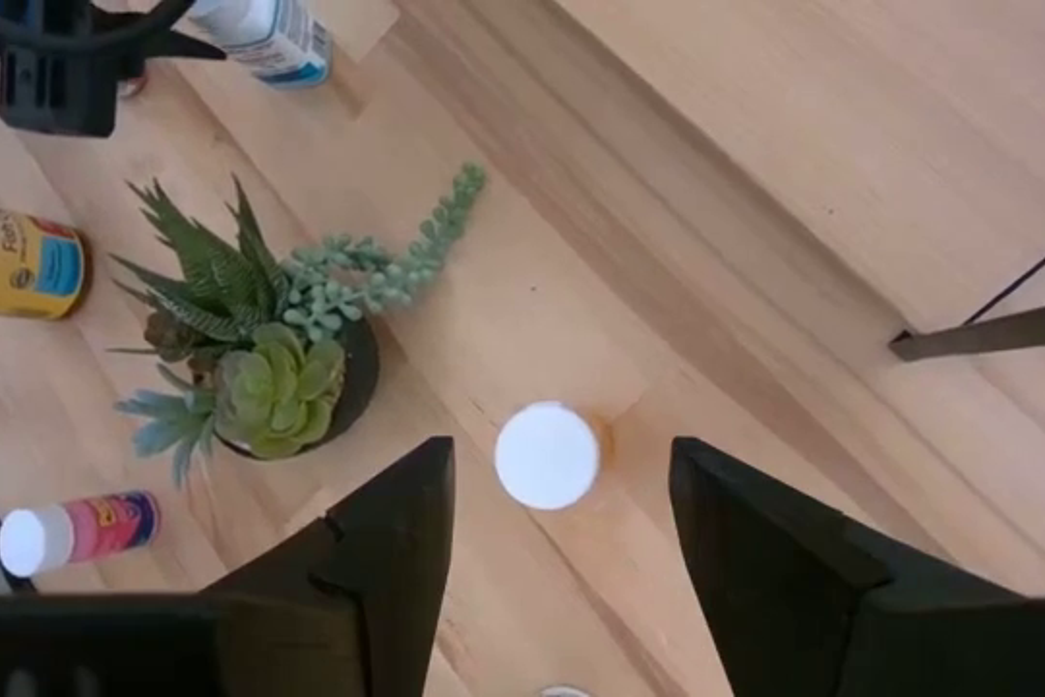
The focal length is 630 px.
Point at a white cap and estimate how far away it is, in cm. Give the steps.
Pixel: (546, 455)
Edge pixels: (510, 420), (583, 492)
Size in pixels = √((583 − 510)² + (492 − 420)²) = 103 px
True size ≈ 4.3 cm
Distance = focal length × true size ÷ size in pixels = 630 × 4.3 ÷ 103 = 26.3 cm
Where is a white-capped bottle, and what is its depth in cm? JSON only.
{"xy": [268, 31], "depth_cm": 35.0}
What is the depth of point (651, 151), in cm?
32.9
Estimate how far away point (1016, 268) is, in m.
0.24
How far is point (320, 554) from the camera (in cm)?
6.5
